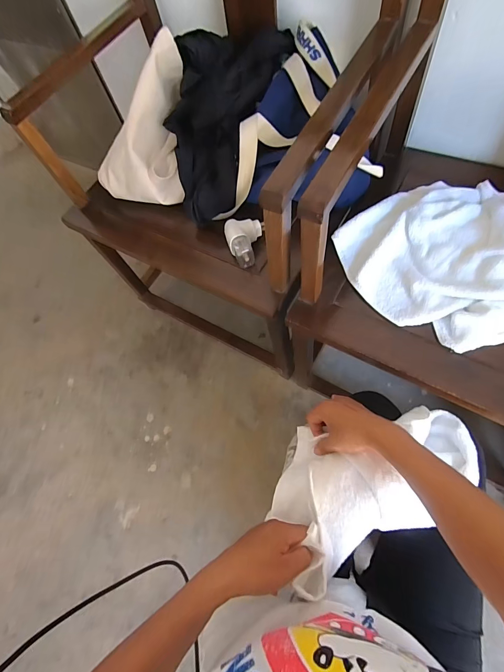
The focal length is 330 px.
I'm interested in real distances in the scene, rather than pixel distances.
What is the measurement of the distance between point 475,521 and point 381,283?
1.183 feet

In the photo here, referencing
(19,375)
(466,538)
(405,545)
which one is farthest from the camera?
(19,375)

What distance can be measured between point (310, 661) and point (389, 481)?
253mm

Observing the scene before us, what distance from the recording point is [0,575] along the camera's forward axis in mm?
870

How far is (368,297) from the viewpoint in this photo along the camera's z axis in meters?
0.551

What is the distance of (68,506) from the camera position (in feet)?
3.034

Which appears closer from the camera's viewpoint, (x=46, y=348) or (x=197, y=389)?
(x=197, y=389)

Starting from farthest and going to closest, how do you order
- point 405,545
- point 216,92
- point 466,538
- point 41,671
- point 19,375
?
point 19,375, point 41,671, point 216,92, point 405,545, point 466,538

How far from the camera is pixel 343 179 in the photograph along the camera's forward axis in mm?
398

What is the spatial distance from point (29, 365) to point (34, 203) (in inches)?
33.53

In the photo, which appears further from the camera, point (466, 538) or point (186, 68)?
point (186, 68)

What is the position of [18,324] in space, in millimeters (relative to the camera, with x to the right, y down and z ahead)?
(-861, -44, 1212)

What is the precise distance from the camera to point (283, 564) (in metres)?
0.354

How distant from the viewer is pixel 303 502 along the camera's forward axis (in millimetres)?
443

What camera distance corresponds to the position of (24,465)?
98.9 centimetres

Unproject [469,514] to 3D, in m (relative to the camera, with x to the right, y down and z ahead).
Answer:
(0.211, 0.173, 0.318)

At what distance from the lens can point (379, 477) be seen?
42.4 centimetres

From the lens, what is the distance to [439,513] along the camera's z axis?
346 millimetres

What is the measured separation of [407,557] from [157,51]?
974 mm

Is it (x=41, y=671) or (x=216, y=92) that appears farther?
(x=41, y=671)

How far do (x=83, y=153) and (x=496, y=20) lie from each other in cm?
166.9

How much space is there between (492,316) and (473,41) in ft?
1.458

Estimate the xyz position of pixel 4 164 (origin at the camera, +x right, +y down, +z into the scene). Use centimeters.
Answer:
(-118.6, -82.1, 157.7)
